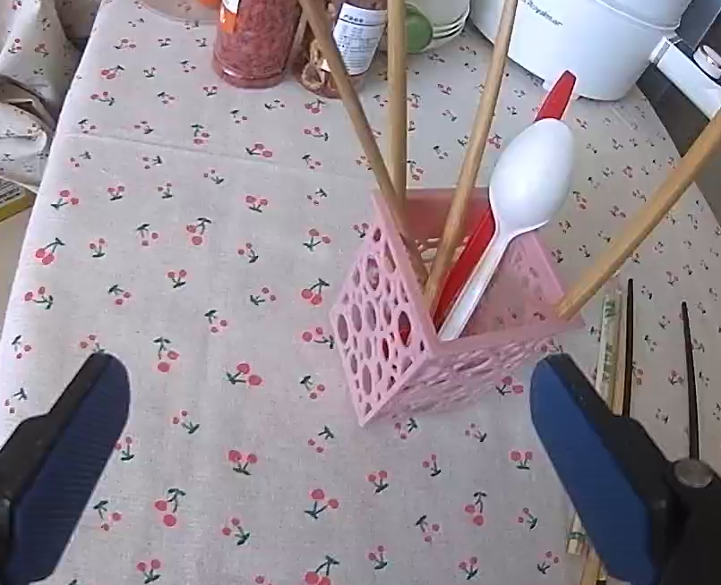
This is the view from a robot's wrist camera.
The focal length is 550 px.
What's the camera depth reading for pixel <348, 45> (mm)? 350 mm
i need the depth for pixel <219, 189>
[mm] 320 mm
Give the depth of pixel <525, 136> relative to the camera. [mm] 217 mm
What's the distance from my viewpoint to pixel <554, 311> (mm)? 227 mm
